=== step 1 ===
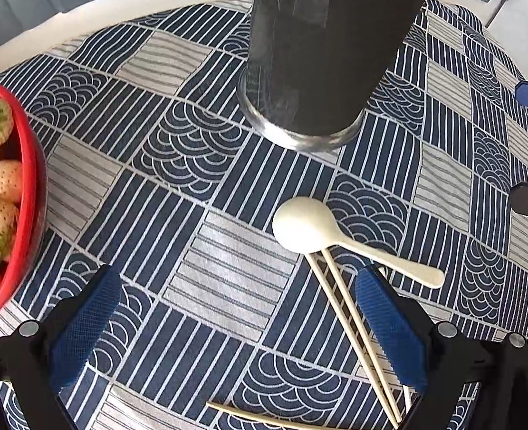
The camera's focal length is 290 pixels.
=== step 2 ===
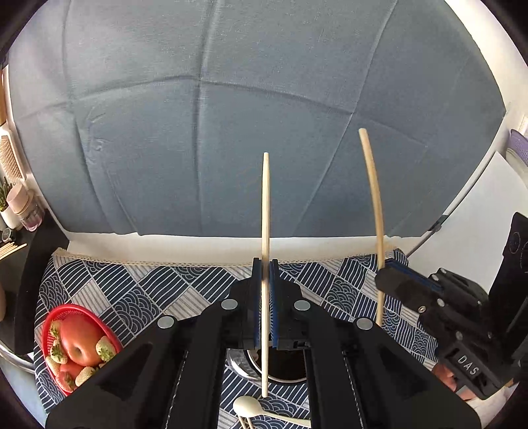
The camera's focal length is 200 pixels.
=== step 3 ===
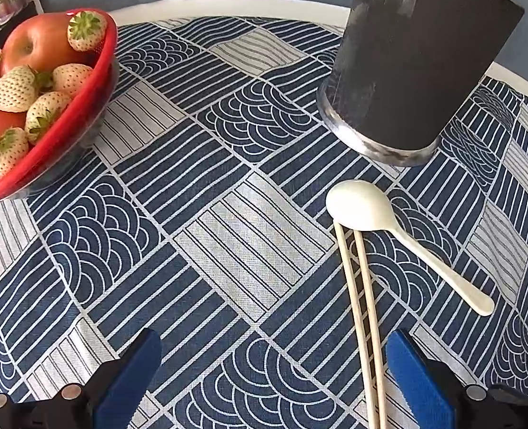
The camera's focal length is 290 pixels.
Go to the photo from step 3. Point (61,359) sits 0.13 m from the camera.
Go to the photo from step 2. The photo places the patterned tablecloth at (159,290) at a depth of 0.32 m.
